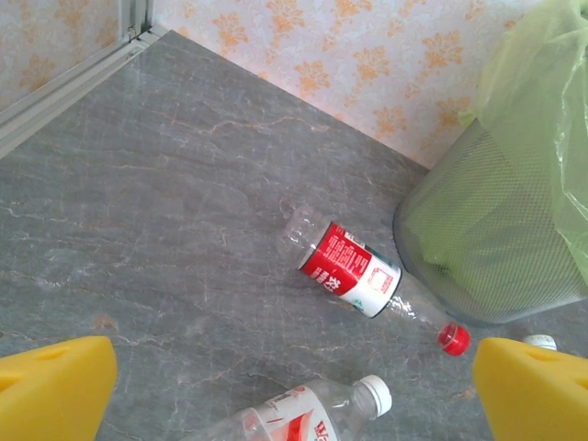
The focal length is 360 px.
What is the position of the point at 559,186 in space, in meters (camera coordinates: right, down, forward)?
(0.210, -0.027, 0.277)

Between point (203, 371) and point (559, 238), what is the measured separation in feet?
1.066

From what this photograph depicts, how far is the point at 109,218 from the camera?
35.3cm

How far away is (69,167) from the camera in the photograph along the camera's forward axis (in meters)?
0.367

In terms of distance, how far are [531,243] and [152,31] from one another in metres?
0.589

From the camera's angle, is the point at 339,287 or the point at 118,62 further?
the point at 118,62

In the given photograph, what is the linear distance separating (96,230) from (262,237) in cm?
16.6

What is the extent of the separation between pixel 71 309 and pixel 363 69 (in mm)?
478

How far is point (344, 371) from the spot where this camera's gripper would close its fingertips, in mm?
290

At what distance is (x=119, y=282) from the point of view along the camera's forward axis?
32.4cm

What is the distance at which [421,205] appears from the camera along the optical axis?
0.459m

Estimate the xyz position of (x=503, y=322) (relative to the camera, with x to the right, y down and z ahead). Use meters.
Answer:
(0.248, 0.117, 0.416)

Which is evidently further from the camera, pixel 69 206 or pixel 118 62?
pixel 118 62

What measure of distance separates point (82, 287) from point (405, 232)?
0.362 m

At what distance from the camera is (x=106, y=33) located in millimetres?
538

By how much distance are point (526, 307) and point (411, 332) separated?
4.77 inches

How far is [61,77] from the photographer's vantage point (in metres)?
0.481

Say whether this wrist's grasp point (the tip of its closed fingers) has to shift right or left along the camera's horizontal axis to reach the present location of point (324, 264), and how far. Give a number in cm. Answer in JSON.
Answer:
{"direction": "right", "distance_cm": 3.4}

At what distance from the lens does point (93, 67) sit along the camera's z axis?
0.482 meters

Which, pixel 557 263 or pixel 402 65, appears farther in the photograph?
pixel 402 65

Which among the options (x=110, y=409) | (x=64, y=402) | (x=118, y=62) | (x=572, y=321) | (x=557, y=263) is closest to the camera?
(x=64, y=402)

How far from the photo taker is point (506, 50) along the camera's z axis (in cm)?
33.8

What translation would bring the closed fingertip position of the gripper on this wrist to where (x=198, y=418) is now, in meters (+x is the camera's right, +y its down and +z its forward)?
(-0.074, 0.124, 0.195)

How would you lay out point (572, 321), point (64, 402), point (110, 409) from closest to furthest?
point (64, 402)
point (110, 409)
point (572, 321)

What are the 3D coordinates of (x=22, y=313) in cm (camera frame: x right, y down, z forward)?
(-21.2, 7.3, 28.4)

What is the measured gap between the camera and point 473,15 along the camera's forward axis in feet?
1.456

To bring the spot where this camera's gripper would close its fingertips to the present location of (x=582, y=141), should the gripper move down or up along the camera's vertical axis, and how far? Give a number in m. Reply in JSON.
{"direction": "up", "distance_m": 0.091}
